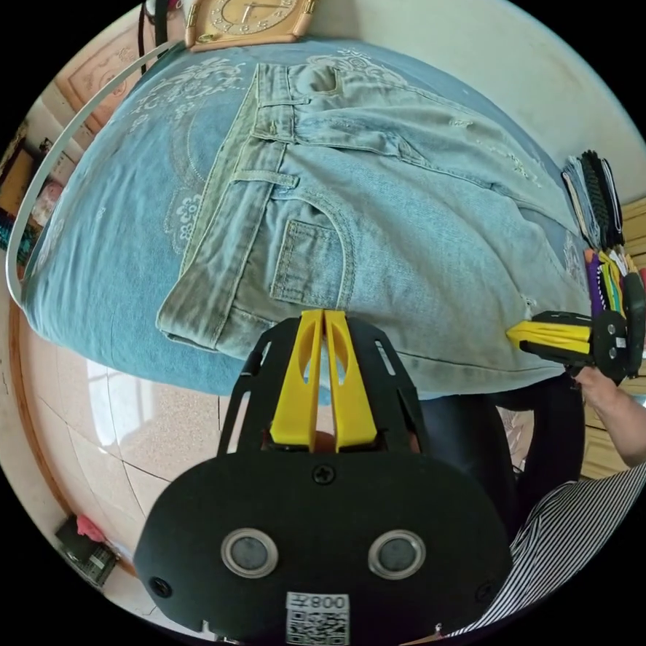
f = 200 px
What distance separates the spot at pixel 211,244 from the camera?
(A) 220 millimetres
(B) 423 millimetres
A
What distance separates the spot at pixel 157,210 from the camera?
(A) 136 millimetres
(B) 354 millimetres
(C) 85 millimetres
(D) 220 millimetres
D
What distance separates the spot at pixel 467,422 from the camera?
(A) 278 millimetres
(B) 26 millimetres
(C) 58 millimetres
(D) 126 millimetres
A
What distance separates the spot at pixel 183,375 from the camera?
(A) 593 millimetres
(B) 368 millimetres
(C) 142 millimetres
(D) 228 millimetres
D
